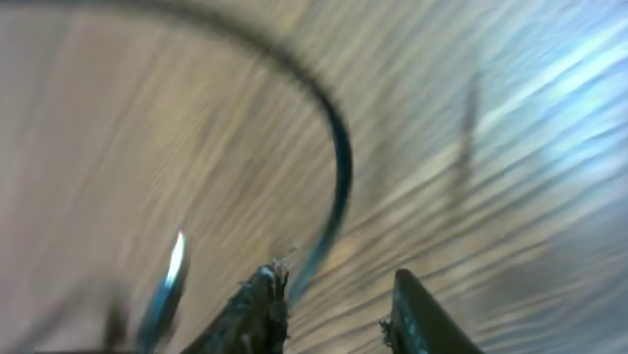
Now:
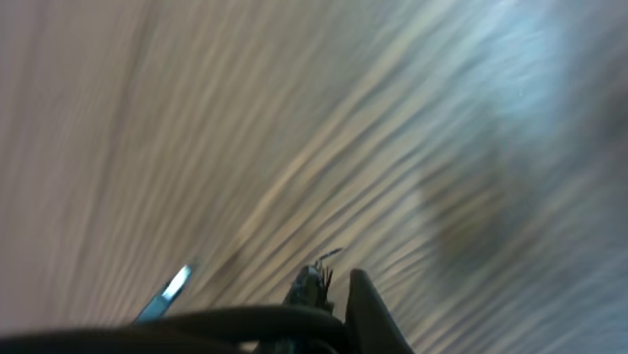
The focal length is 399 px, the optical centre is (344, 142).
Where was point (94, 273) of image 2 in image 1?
[223, 198]
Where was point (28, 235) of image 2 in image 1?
[151, 155]
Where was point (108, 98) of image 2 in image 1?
[290, 6]
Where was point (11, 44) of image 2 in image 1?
out of view
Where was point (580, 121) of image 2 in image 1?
out of view
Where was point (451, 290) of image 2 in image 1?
out of view
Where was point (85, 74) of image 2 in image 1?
out of view
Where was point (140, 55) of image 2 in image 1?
out of view
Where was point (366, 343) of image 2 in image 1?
on the gripper
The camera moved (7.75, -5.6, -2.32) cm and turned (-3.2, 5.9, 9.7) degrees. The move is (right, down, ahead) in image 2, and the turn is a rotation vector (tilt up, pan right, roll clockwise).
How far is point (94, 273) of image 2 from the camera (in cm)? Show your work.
In image 1: (223, 198)
Lens distortion: small
Without the rotation = (223, 198) rotated by (3.2, -5.9, -9.7) degrees = (188, 201)
Parallax in x = 188 − 94 = 94 px
Pixels from centre = 188 − 344 = -156 px
Depth = (focal length × move right − pixels from centre × move ahead) / parallax = (399 × 7.75 − (-156) × (-2.32)) / 94 = (3092.25 − 361.92) / 94 = 2730.33 / 94 = 29.0 cm
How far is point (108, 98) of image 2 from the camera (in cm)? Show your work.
In image 1: (290, 6)
Lens distortion: small
Without the rotation = (290, 6) rotated by (3.2, -5.9, -9.7) degrees = (221, -8)
Parallax in x = 221 − 108 = 113 px
Pixels from centre = 221 − 344 = -123 px
Depth = (focal length × move right − pixels from centre × move ahead) / parallax = (399 × 7.75 − (-123) × (-2.32)) / 113 = (3092.25 − 285.36) / 113 = 2806.89 / 113 = 24.8 cm
